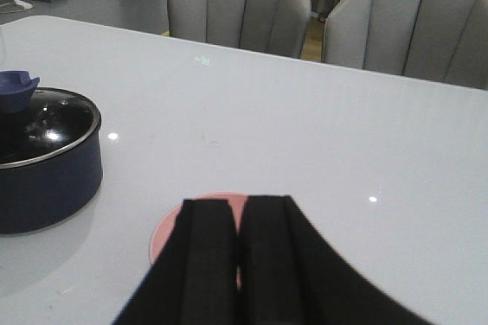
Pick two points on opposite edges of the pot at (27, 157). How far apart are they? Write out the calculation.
True span ≈ 16.5 cm
Edges: (27, 73), (27, 231)
Apparent span = 231 - 73 = 158 px
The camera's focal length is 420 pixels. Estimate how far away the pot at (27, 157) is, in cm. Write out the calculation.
Distance = focal length * true span / apparent span = 420 * 16.5 / 158 = 43.9 cm
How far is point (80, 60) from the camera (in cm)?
88.5
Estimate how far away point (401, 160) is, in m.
0.588
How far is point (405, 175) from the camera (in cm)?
55.8
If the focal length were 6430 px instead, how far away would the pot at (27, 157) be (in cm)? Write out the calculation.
Distance = focal length * true span / apparent span = 6430 * 16.5 / 158 = 671.5 cm
